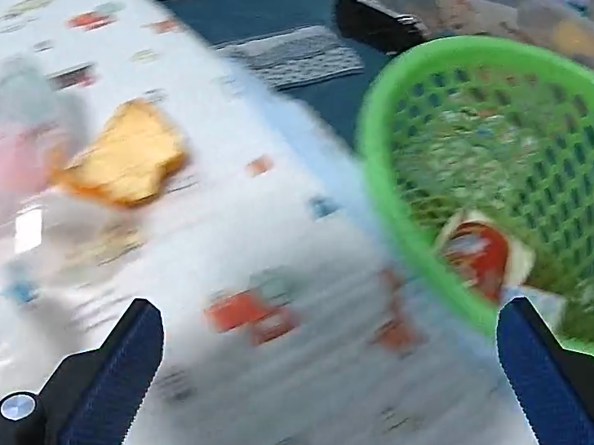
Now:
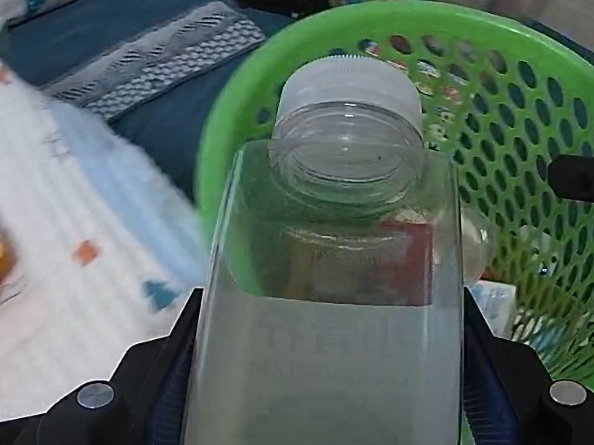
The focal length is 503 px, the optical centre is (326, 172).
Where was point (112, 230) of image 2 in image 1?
[285, 155]
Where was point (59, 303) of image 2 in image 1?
[229, 200]
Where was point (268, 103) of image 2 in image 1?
[405, 98]
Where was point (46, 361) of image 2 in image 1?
[209, 242]
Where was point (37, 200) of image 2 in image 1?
[212, 122]
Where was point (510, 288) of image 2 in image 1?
[561, 299]
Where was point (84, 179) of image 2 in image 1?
[256, 115]
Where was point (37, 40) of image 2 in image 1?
hidden
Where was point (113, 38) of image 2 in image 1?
[219, 38]
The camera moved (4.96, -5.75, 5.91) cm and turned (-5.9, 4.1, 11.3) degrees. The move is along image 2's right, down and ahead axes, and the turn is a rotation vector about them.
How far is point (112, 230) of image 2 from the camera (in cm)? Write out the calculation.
Match in image 1: (285, 155)
Lens distortion: too large to triangulate
Estimated depth ≈ 21.6 cm
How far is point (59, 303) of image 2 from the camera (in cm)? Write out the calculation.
Match in image 1: (229, 200)
Lens distortion: too large to triangulate
Estimated depth ≈ 19.2 cm
